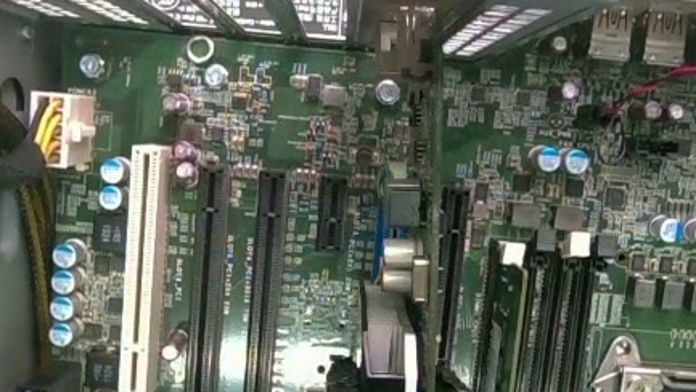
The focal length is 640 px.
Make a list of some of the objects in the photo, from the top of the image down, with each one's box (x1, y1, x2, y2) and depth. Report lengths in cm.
1. white power connector: [29, 92, 96, 169]; 19.6 cm
2. silver capacitor: [161, 92, 193, 116]; 20.6 cm
3. silver capacitor: [172, 140, 201, 162]; 20.8 cm
4. silver capacitor: [174, 161, 199, 188]; 20.6 cm
5. black expansion slot: [315, 175, 349, 252]; 21.5 cm
6. black expansion slot: [437, 188, 469, 361]; 21.2 cm
7. silver capacitor: [51, 238, 88, 268]; 21.1 cm

